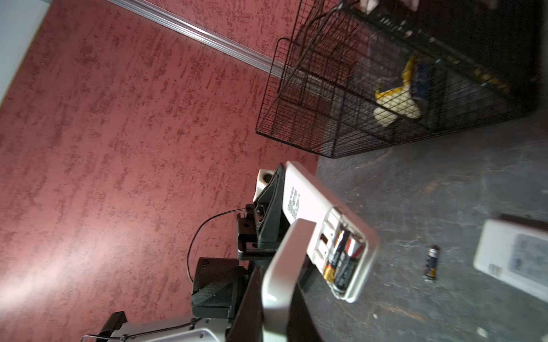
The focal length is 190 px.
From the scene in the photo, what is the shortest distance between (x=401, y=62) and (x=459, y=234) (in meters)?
0.240

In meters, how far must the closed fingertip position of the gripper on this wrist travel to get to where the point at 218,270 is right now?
0.200

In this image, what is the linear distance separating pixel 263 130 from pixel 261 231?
50.0 cm

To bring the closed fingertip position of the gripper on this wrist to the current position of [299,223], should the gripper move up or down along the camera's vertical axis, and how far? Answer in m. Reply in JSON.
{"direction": "up", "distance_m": 0.024}

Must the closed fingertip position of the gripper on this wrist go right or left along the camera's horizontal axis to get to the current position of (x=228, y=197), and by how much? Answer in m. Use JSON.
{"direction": "left", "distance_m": 0.142}

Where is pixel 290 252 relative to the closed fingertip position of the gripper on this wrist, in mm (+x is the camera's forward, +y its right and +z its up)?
(-14, 9, 17)

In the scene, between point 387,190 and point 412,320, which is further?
point 387,190

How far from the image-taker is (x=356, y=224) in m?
0.124

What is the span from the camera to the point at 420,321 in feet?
0.833

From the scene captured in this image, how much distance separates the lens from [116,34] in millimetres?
620

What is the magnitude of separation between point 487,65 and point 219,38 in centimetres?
70.0

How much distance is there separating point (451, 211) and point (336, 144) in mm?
357

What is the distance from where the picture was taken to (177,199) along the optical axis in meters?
0.621

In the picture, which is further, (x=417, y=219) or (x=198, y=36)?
(x=198, y=36)

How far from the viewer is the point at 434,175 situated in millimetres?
290

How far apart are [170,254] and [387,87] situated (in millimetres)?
700

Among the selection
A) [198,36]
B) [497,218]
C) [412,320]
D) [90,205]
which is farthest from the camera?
[198,36]

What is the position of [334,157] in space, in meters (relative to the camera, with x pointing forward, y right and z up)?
(0.579, 0.191, 0.025)

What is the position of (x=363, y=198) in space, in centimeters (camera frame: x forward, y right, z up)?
(41.8, 20.1, -6.6)

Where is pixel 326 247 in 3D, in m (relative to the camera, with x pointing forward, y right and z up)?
(0.141, 0.041, -0.056)

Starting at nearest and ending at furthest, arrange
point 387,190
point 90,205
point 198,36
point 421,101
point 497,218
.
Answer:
1. point 497,218
2. point 421,101
3. point 387,190
4. point 90,205
5. point 198,36

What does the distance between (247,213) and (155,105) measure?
56.7cm

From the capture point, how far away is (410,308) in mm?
269

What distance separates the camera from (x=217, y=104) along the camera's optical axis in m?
0.677

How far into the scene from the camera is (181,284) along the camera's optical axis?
60.4 cm

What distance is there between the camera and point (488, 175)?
0.229 metres

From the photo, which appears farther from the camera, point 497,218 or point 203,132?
point 203,132
